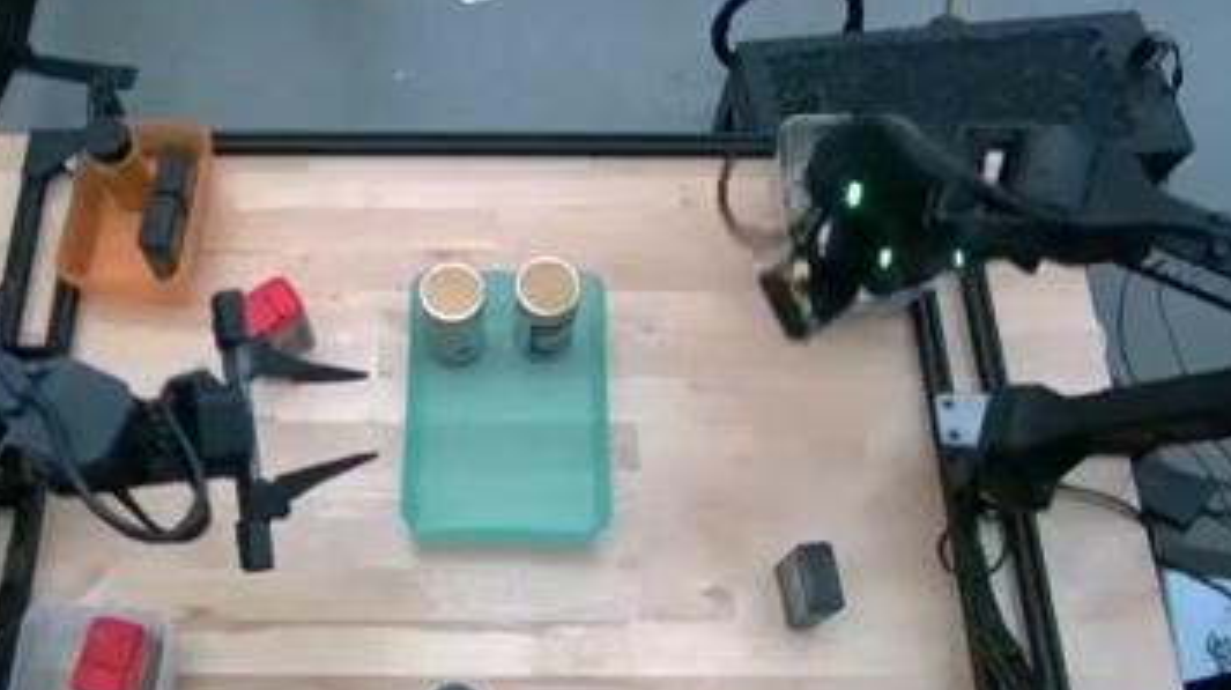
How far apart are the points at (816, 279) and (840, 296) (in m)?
0.03
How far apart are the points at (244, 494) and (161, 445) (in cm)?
6.5
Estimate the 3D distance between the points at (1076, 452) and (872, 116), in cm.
37.6
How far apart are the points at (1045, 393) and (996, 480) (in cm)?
8.2
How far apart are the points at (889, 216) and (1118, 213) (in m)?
0.13
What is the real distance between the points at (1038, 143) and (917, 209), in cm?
7.7
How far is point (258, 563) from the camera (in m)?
0.69
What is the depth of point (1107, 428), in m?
0.83
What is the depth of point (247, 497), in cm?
71.8
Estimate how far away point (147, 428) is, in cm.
69.0
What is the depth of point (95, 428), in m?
0.61
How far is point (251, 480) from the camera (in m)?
0.71
